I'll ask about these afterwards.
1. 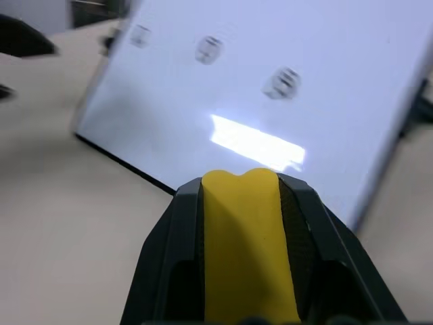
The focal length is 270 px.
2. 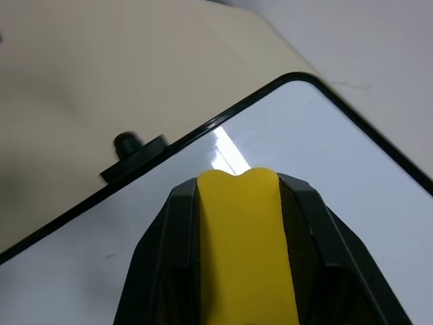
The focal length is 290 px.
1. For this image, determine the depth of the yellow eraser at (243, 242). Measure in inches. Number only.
3.4
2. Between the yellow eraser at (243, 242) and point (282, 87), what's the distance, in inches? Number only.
3.3
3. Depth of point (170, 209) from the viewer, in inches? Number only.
3.1
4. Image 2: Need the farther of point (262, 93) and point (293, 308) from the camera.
point (262, 93)
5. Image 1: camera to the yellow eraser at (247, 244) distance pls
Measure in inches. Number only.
3.3
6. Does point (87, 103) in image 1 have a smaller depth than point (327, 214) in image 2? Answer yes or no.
no
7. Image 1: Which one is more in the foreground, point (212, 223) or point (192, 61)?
point (212, 223)
